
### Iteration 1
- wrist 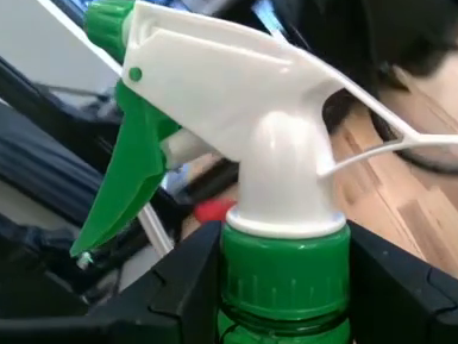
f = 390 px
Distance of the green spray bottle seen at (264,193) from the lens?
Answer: about 8.3 cm
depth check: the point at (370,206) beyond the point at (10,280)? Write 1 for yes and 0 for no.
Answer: 0

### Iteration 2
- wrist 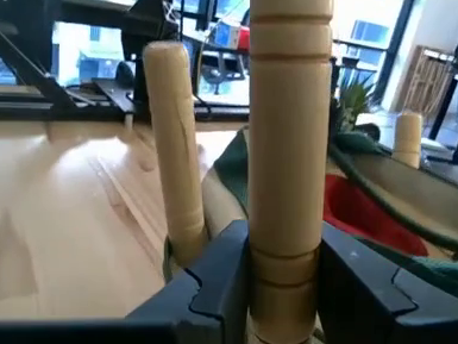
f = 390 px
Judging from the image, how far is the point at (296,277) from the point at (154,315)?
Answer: about 4.1 cm
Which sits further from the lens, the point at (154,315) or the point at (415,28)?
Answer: the point at (415,28)
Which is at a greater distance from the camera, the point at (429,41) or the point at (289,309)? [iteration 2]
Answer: the point at (429,41)

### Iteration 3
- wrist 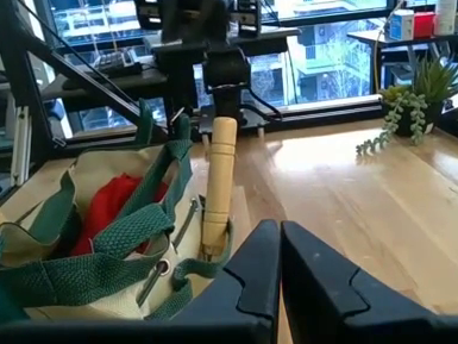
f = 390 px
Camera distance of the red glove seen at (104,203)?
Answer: about 28.2 cm
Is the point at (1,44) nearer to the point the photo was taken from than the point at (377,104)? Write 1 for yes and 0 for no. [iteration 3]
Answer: 1
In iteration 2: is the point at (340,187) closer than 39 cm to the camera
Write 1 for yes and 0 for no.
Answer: 1
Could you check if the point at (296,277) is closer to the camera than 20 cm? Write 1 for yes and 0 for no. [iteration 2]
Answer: 1
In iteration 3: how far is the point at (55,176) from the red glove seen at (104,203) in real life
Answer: about 43.1 cm
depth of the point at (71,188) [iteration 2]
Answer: about 40.5 cm
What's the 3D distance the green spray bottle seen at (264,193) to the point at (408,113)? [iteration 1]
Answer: about 43.6 cm
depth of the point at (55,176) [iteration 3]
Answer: about 66.2 cm
